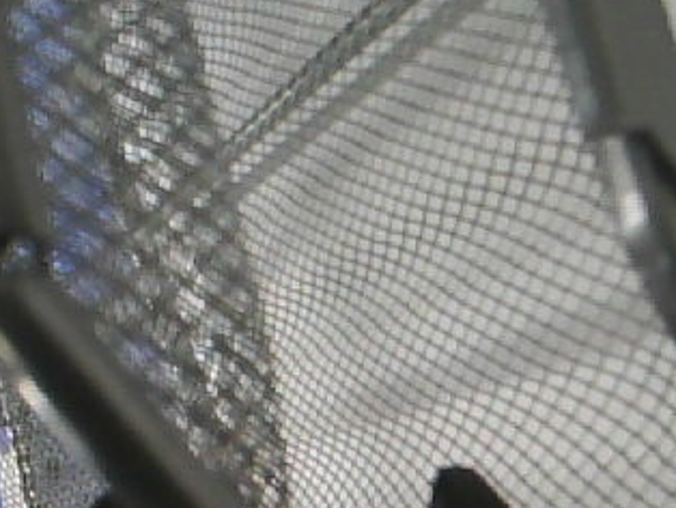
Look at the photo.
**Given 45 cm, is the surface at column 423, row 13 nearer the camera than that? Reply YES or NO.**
YES

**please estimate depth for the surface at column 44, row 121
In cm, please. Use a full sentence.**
From the viewpoint of this photo, the surface at column 44, row 121 is 14.9 cm away.

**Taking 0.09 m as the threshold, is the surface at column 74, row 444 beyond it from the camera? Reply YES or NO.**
NO

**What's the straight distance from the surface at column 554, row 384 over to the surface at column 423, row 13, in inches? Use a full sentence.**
The surface at column 423, row 13 lies at a distance from the surface at column 554, row 384 of about 3.3 in.

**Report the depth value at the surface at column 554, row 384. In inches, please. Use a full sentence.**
Measured from the camera, the surface at column 554, row 384 is 8.5 in away.

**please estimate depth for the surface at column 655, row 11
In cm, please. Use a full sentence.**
Relative to the camera, the surface at column 655, row 11 sits at a depth of 9.7 cm.

